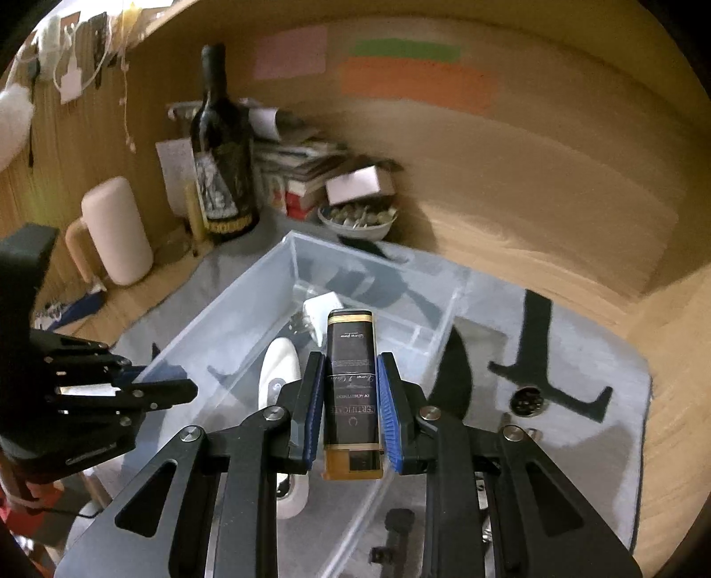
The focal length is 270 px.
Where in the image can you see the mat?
[578, 445]

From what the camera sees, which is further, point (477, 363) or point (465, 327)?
point (465, 327)

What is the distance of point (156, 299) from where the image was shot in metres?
0.29

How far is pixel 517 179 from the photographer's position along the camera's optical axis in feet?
0.92

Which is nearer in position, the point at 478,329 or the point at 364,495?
the point at 364,495

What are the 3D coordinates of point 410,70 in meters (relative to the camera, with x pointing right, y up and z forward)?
(0.077, 0.285, 0.257)

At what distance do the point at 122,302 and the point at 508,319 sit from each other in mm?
504

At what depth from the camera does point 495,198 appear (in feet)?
1.02

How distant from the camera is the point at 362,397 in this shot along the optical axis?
10.4 centimetres

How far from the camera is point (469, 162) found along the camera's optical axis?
0.992 feet

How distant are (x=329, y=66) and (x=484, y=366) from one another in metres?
0.43

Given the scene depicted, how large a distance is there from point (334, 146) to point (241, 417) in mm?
347

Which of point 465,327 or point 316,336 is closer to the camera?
point 316,336

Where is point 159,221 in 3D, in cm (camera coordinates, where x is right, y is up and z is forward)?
(-33.6, 12.7, 38.3)

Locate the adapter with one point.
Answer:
[320,311]

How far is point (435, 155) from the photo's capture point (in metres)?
0.32

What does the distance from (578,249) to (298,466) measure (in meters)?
0.41

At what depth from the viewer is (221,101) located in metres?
0.23

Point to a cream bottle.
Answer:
(118, 231)

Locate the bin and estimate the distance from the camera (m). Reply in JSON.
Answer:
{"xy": [249, 285], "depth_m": 0.214}

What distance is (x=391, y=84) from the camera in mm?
281
